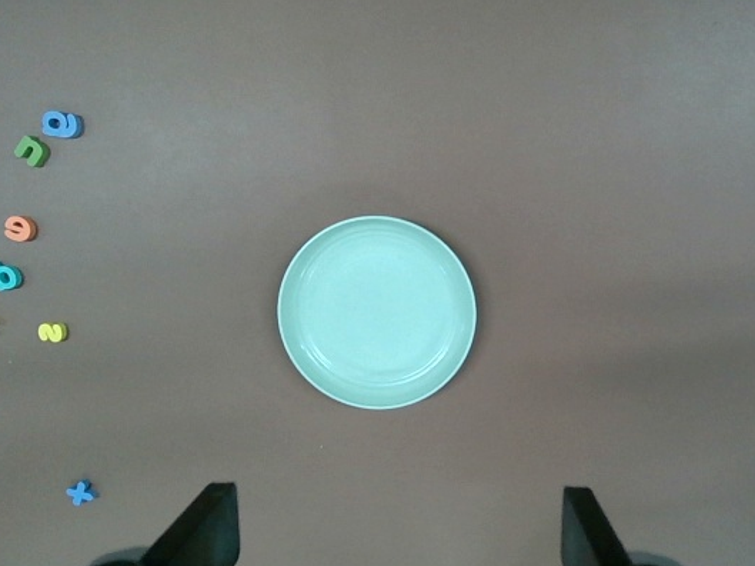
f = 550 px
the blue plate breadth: 8 inches
